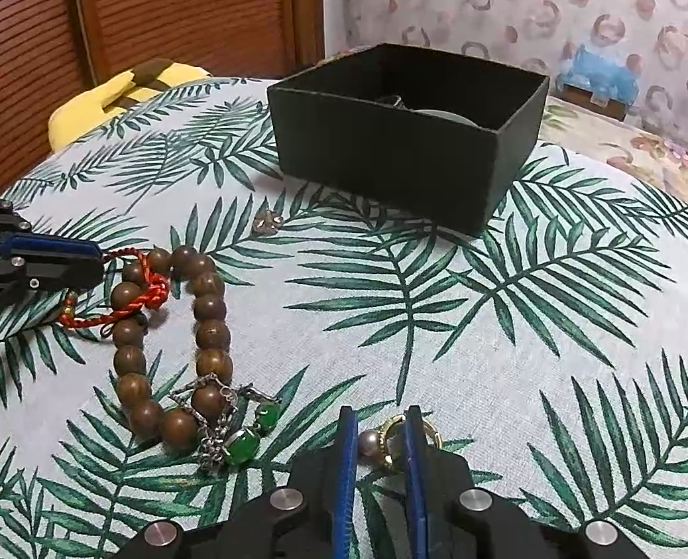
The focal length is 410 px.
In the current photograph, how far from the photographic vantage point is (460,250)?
18.6cm

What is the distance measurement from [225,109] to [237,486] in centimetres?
33.0

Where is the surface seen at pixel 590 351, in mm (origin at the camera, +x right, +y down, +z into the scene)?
(99, 27, 141)

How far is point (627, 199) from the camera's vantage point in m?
0.21

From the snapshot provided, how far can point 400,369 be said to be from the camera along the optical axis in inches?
5.62

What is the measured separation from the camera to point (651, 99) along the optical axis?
4.527 ft

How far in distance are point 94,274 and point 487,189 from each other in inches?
7.72

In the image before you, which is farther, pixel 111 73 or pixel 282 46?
pixel 282 46

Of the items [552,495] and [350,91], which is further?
[350,91]

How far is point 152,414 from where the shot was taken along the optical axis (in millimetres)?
124

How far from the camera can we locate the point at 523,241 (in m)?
0.19

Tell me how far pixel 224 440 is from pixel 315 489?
5.3cm

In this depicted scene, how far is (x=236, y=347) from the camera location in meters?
0.15

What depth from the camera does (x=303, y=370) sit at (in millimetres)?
145

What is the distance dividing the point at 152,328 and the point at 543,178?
236 mm

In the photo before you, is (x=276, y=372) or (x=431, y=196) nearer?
(x=276, y=372)

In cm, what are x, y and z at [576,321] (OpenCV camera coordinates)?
(9.8, 1.6, 15.2)
